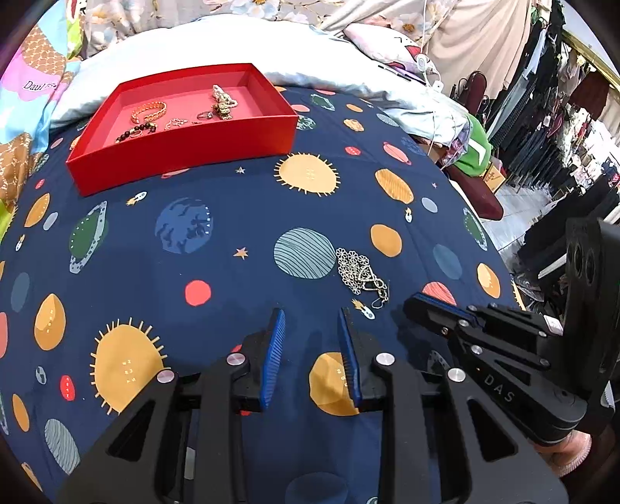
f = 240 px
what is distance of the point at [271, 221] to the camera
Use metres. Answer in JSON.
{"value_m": 0.196}

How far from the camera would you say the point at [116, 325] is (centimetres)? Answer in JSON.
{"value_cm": 11.9}

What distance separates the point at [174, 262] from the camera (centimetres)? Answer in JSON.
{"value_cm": 15.6}

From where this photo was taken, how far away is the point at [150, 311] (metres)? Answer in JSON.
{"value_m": 0.133}

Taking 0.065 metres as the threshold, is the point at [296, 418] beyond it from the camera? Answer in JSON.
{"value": true}

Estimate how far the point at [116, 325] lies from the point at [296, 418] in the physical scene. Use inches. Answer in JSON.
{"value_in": 5.4}

